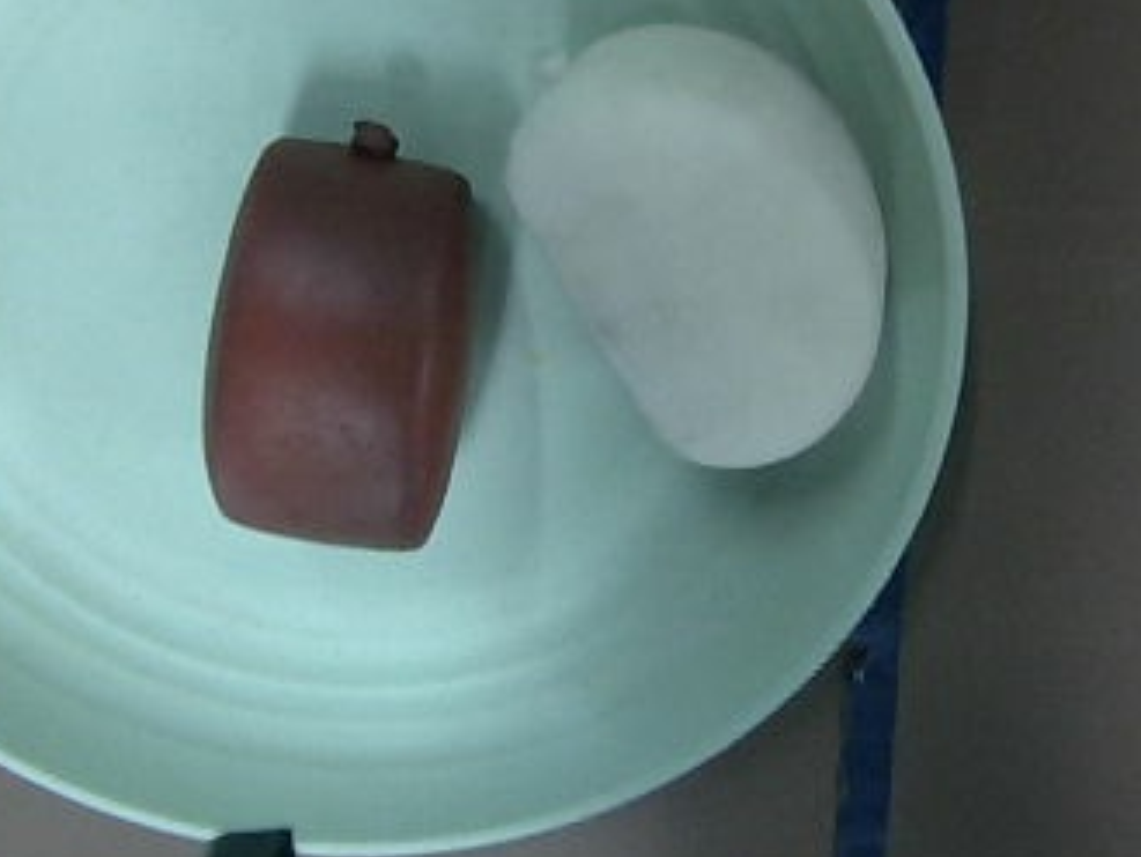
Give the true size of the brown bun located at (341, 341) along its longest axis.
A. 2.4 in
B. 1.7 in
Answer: A. 2.4 in
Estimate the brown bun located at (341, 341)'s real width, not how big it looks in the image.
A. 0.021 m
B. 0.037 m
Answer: B. 0.037 m
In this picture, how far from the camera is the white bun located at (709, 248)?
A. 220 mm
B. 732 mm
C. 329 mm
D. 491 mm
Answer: A. 220 mm
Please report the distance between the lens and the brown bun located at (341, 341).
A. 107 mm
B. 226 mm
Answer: B. 226 mm
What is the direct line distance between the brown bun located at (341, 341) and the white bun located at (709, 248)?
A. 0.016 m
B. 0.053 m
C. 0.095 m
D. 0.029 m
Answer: B. 0.053 m
